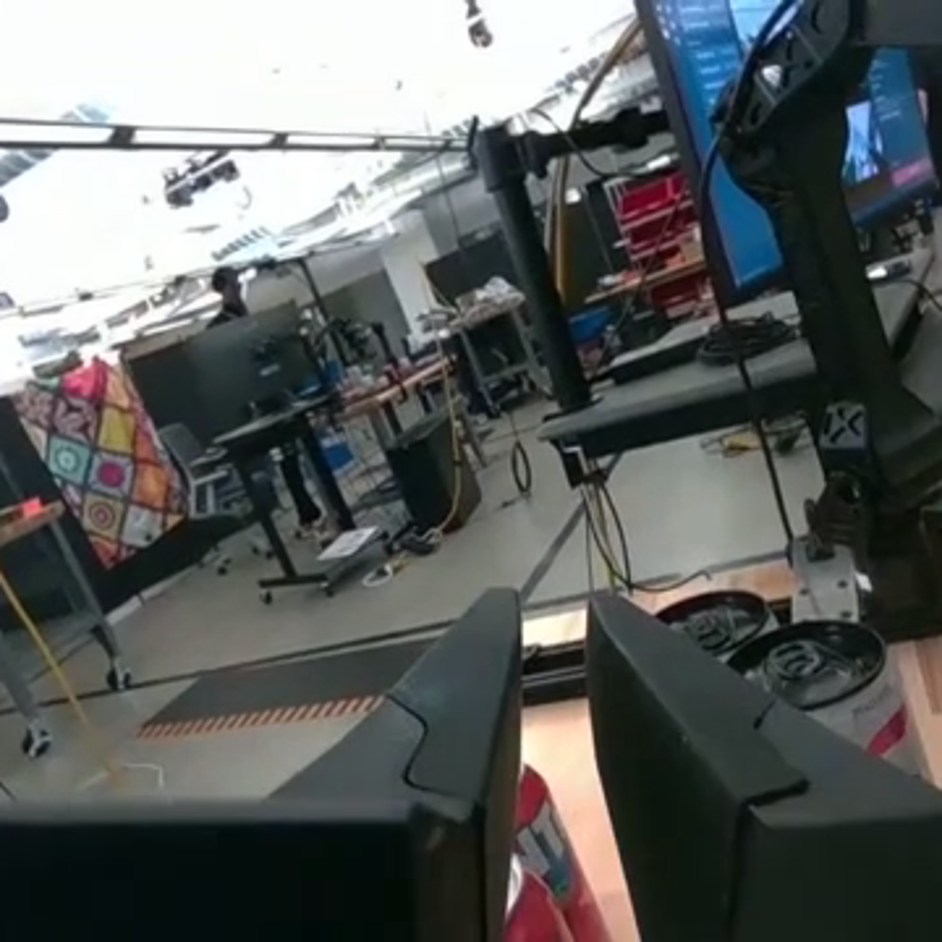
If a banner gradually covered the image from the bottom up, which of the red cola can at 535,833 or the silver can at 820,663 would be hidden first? the red cola can
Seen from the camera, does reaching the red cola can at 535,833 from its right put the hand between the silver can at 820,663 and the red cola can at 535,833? yes
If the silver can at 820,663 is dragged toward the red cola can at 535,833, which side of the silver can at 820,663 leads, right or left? left
